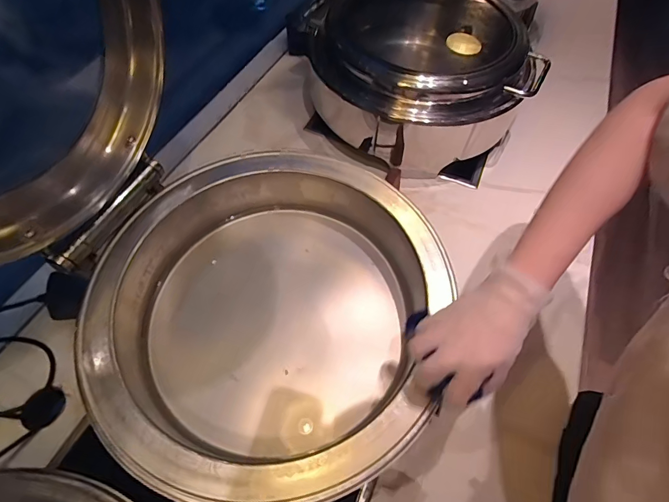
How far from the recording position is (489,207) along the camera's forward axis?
2.320 ft

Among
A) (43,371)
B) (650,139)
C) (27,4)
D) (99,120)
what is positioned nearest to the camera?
(650,139)

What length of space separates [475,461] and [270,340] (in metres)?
0.302

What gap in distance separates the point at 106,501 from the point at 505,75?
2.569ft

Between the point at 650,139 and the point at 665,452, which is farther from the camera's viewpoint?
the point at 650,139

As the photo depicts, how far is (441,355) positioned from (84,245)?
16.36 inches

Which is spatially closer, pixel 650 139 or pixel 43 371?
pixel 650 139

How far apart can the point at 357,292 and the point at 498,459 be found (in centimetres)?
27.6

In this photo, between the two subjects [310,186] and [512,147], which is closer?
[310,186]

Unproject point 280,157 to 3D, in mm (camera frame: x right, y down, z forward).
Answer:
(-80, -140, 566)

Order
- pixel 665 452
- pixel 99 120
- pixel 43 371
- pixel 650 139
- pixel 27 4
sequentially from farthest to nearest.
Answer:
pixel 27 4
pixel 43 371
pixel 99 120
pixel 650 139
pixel 665 452

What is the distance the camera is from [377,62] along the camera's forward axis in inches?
24.30

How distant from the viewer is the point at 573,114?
98.6cm

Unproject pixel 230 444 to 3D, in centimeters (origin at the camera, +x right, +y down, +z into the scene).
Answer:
(-11.7, 21.7, 44.8)

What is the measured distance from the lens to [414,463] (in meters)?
0.496

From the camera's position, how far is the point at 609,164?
0.358 meters

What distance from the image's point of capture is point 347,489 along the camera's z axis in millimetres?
357

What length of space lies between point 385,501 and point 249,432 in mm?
185

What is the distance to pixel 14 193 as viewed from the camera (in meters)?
0.359

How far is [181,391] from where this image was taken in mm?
473

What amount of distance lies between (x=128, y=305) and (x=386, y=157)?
533 millimetres

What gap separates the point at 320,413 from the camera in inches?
18.68

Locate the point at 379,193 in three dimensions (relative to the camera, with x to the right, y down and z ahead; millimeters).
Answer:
(63, -81, 528)
